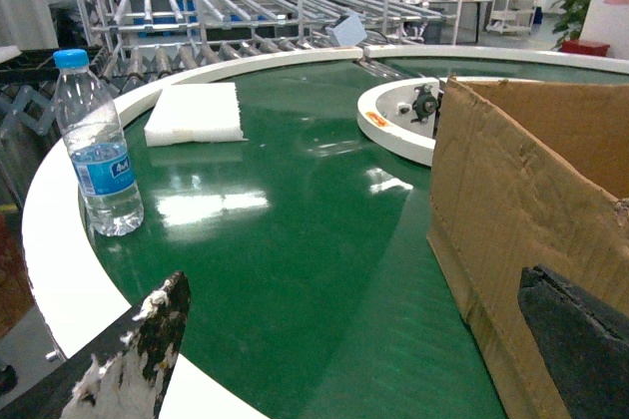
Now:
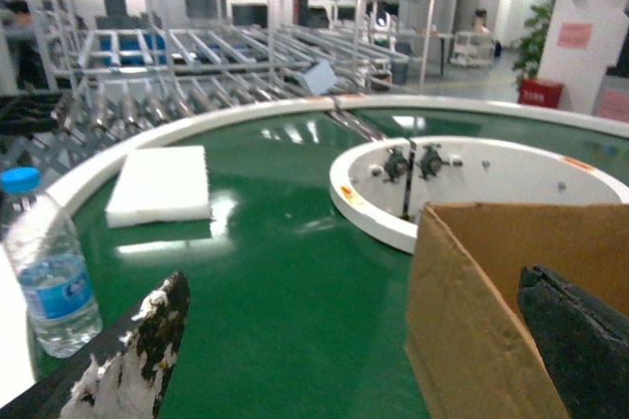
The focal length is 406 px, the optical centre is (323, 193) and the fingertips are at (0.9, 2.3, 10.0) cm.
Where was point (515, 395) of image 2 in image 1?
[528, 203]
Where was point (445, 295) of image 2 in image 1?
[466, 154]
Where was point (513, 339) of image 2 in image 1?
[528, 153]
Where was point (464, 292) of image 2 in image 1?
[484, 139]
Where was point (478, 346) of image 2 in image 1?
[496, 181]
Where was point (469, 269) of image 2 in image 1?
[489, 114]
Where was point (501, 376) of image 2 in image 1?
[516, 194]
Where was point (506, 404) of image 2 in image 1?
[519, 218]
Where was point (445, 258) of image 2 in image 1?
[467, 117]
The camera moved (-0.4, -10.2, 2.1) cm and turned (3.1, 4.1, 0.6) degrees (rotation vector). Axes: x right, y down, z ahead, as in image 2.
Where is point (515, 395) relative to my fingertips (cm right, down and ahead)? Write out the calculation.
Same point in image 1: (528, 203)
Lens distortion: small
Without the rotation = (528, 203) rotated by (-3.1, -4.1, -0.6) degrees = (493, 222)
Disparity in y = 222 - 395 = -173 px
Pixels from centre = 222 - 193 = 29 px
Depth = (focal length * move down - pixels from centre * move ahead) / disparity = (406 * (-10.2) - 29 * 2.1) / (-173) = (-4141.2 - 60.9) / (-173) = -4202.1 / (-173) = 24.3 cm
Right of the camera ~ 11.6 cm
Down from the camera ~ 12.3 cm
From the fingertips = (right, down, depth) - fingertips = (11.6, 12.3, 24.3) - (0.9, 2.3, 10.0) = (10.7, 10.0, 14.3) cm
Is that point where the fingertips would close? no
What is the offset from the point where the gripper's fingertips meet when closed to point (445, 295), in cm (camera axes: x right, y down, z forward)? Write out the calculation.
Same point in image 1: (466, 154)
Lens distortion: small
Without the rotation = (466, 154) rotated by (-3.1, -4.1, -0.6) degrees = (433, 175)
Disparity in y = 175 - 295 = -120 px
Pixels from centre = 175 - 193 = -18 px
Depth = (focal length * move down - pixels from centre * move ahead) / disparity = (406 * (-10.2) - (-18) * 2.1) / (-120) = (-4141.2 - (-37.8)) / (-120) = -4103.4 / (-120) = 34.2 cm
Right of the camera = (x - centre x) * depth / focal length = (445 - 323) * 34.2 / 406 = 10.3 cm
Down from the camera = (y - centre y) * depth / focal length = (295 - 193) * 34.2 / 406 = 8.6 cm
From the fingertips = (right, down, depth) - fingertips = (10.3, 8.6, 34.2) - (0.9, 2.3, 10.0) = (9.4, 6.3, 24.2) cm
Is that point where the fingertips would close? no
